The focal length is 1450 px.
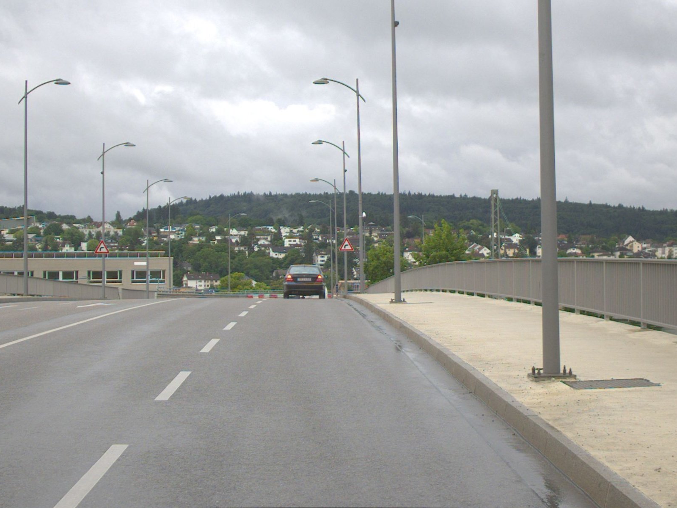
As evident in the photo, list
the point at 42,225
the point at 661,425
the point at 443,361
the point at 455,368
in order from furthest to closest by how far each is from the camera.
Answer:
the point at 42,225 > the point at 443,361 > the point at 455,368 > the point at 661,425

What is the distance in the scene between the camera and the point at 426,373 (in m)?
15.9

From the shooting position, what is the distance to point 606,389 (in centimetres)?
1142

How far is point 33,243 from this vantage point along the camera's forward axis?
58113 mm

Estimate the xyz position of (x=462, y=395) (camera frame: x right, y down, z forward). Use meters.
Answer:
(1.11, 1.25, 12.91)

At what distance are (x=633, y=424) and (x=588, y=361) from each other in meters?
5.43

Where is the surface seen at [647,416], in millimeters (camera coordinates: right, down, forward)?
(2063, 1079, 9723)

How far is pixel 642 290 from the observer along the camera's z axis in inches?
829

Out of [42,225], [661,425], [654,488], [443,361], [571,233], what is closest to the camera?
[654,488]

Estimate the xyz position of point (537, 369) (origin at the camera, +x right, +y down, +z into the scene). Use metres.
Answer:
(1.89, 1.09, 13.81)

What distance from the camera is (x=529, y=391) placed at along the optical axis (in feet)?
37.8

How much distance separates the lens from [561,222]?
13.7 meters

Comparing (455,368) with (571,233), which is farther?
(455,368)

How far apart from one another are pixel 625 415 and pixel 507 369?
4.36m

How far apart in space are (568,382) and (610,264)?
1100cm

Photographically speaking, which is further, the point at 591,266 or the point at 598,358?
the point at 591,266

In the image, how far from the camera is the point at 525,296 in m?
32.4

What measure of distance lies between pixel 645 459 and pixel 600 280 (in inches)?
663

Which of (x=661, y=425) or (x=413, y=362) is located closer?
(x=661, y=425)

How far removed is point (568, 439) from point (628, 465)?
76.9 inches

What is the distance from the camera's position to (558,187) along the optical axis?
45.0ft

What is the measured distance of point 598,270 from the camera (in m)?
24.2

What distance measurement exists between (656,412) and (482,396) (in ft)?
10.8
